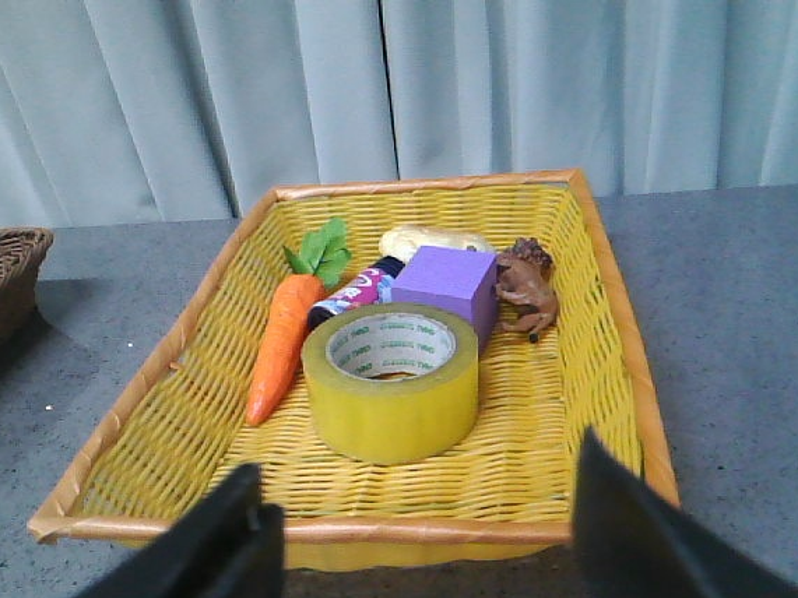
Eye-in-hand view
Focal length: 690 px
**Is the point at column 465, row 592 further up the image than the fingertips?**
No.

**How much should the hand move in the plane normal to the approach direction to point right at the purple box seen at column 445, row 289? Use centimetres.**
right 1.9 and down 7.6

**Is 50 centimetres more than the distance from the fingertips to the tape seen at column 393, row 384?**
Yes.

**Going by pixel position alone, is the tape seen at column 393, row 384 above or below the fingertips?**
Above.

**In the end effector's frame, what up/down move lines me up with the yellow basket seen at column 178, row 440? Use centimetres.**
down 13.7

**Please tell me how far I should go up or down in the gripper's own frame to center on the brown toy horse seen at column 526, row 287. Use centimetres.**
down 8.8

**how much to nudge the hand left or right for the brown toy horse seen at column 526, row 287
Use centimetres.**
right 8.2

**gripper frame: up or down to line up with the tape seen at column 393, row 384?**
down

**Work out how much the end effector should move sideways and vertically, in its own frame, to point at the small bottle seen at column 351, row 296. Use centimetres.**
left 4.8 and down 9.0

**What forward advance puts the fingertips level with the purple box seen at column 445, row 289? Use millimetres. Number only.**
352

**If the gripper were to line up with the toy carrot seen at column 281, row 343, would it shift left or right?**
left

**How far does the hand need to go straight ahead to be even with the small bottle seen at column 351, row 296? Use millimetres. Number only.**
378

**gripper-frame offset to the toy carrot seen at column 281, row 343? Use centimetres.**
left 9.7, down 11.8 and forward 35.6

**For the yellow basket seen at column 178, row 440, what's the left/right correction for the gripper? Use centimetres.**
left 14.0

